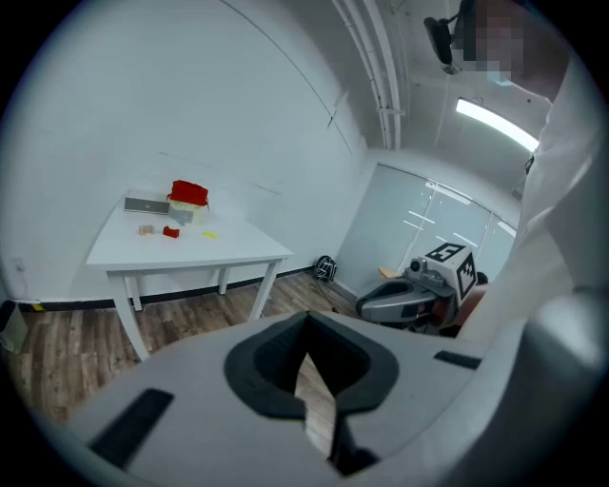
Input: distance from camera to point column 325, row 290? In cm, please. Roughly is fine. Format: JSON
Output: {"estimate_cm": 224}
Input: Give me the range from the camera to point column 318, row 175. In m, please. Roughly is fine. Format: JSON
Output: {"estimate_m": 1.63}
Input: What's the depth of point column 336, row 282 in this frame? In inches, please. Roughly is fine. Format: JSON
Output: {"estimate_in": 106}
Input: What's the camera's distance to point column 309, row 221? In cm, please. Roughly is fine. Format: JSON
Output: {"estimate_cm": 195}
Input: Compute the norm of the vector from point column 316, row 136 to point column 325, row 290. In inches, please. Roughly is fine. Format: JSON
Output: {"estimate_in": 84}
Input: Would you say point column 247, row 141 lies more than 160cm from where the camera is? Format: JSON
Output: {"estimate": false}
